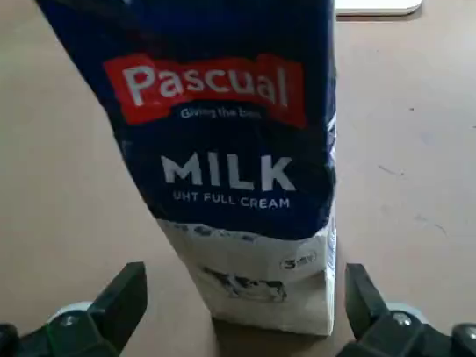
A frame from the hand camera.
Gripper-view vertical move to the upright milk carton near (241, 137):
Up
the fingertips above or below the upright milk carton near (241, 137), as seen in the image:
Below
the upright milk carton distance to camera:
4 inches
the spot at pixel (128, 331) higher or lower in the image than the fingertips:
Lower
